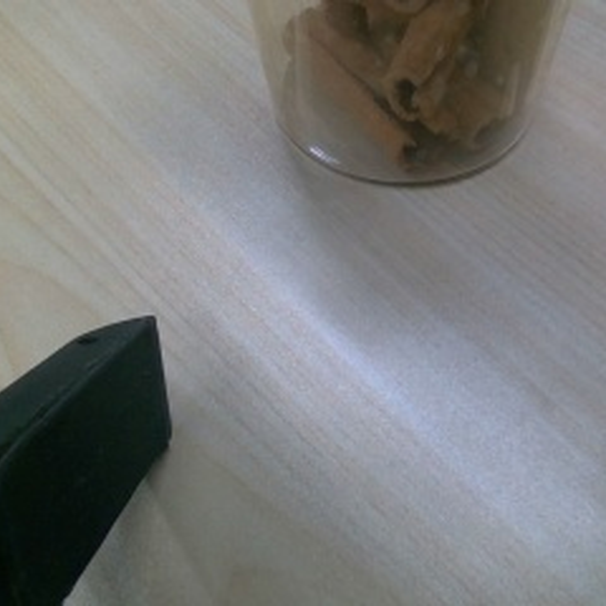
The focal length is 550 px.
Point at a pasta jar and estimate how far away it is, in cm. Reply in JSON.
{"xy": [405, 79], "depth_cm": 9.9}
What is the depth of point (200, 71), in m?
0.138
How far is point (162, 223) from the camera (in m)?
0.117
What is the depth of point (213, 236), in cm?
11.5
